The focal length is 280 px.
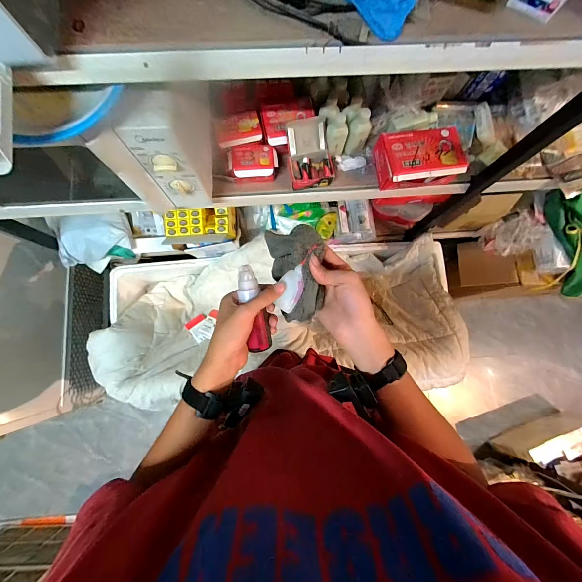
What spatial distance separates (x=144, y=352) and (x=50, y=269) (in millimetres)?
542

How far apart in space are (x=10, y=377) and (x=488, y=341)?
88.80 inches

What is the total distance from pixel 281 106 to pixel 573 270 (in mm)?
1198

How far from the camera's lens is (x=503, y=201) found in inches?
37.16

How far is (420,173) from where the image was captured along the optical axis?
0.630 meters

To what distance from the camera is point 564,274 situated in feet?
3.565

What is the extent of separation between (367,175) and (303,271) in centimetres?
43.2

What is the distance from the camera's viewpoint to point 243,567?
0.196 meters

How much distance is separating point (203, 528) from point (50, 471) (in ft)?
6.502

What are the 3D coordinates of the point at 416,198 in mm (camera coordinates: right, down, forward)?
(442, -325, 1004)

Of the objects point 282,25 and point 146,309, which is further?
point 146,309

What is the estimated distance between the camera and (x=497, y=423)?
1667mm

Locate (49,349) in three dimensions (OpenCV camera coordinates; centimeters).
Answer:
(-98.1, 23.8, 115.5)

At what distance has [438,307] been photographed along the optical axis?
3.443 ft

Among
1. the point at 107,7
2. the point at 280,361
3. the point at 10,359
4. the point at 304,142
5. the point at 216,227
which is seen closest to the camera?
the point at 107,7

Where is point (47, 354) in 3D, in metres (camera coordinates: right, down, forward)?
(-0.980, 0.256, 1.146)

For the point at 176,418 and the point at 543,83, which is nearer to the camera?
the point at 176,418

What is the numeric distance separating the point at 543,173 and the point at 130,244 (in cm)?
121.0

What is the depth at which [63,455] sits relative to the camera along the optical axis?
1540 millimetres

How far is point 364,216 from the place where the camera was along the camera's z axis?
0.992 meters

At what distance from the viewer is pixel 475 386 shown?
1711 millimetres

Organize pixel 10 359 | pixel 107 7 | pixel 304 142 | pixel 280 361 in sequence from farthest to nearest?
pixel 10 359 → pixel 304 142 → pixel 280 361 → pixel 107 7

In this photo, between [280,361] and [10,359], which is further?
[10,359]
